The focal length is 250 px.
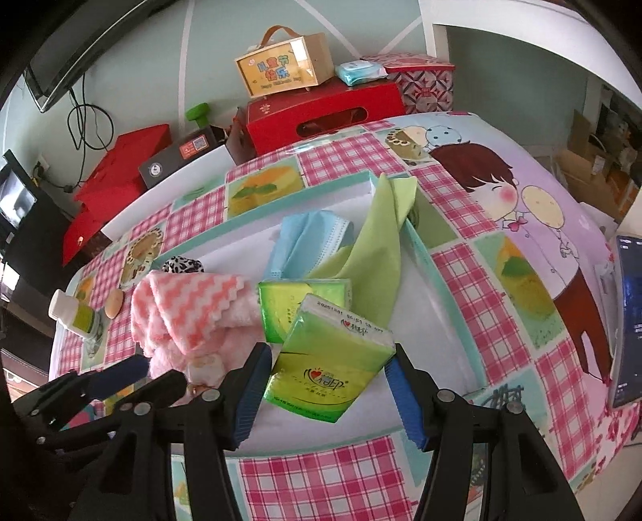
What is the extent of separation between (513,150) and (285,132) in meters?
0.412

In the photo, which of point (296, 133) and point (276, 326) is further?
point (296, 133)

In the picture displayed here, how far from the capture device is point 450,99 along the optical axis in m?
0.453

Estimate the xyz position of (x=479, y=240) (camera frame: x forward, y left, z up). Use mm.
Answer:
(198, -146, 40)

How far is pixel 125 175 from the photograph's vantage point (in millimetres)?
379

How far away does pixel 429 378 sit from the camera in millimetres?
88

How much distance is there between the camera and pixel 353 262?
18.5 cm

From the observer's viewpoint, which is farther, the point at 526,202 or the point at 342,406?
the point at 526,202

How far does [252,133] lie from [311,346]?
1.536ft

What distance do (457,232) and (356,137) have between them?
23.1 centimetres

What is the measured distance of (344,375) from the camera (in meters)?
0.109

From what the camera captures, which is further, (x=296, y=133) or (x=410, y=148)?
(x=296, y=133)

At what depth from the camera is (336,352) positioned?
10.5cm

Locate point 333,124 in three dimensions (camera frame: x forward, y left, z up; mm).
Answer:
(429, -17, 322)

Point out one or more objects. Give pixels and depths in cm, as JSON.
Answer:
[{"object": "green cloth", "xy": [377, 241], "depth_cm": 18.9}, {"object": "blue face mask", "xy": [309, 241], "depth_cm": 21.9}]

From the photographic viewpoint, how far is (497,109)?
607 millimetres

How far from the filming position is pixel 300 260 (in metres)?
0.211
